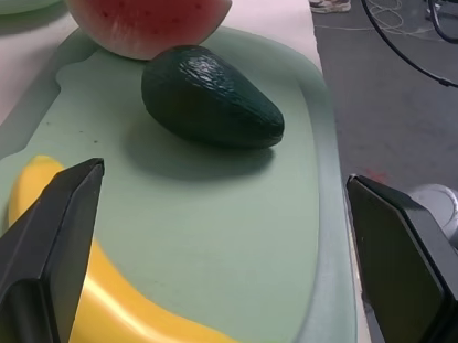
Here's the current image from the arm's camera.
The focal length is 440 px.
Q1. Please tell me whether the watermelon or the curved yellow toy banana is farther from the camera.
A1. watermelon

Q2. What length does the avocado have, in millimetres? Number only.
A2. 81

Q3. The avocado less wide than 30mm? Reply YES or NO.
A3. NO

Q4. what is distance between the watermelon at <137, 13> and the curved yellow toy banana at <119, 328>
I need it in millimetres. Number only.
A4. 205

